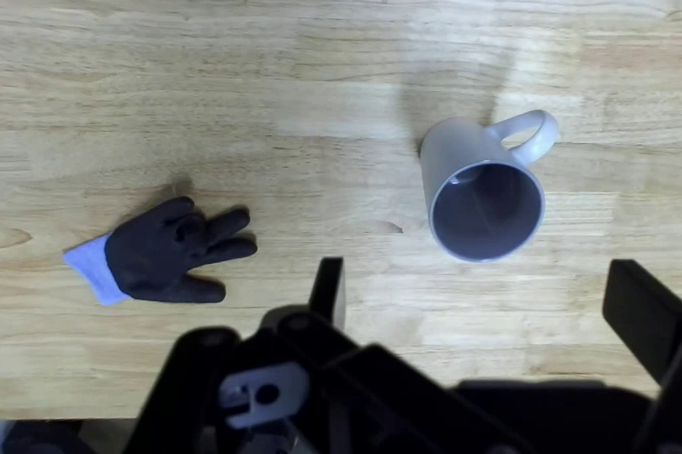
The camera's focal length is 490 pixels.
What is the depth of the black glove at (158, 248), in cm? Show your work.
Real size ≈ 14.7 cm
Endpoints: (104, 247), (256, 251)
Apparent size = √((256 − 104)² + (251 − 247)²) = 152 px
Depth = focal length × real size / apparent size = 490 × 14.7 / 152 = 47.4 cm
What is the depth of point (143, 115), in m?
0.434
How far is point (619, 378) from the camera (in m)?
0.623
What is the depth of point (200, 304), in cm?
53.3
